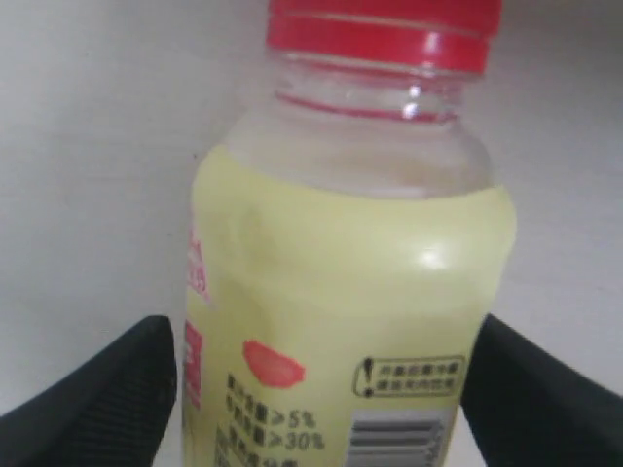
Which has the larger distance to the camera, the spot at pixel column 522, row 422 or the spot at pixel column 476, row 129? Reply in plain English.

The spot at pixel column 476, row 129 sits farther back.

Which is nearest the camera out of the spot at pixel column 176, row 439 and the spot at pixel column 266, row 101? Reply in plain English.

It's the spot at pixel column 266, row 101.

How far off is the spot at pixel column 526, row 208 from whoever took this picture? Reply in plain English.

Approximately 135 mm.

Looking at this photo, what's the depth of the spot at pixel column 194, row 45? Reply in plain English.

It's 123 mm away.

How far from the camera would you say the spot at pixel column 105, row 265 is? Reply in plain English.

I'd say 144 mm.

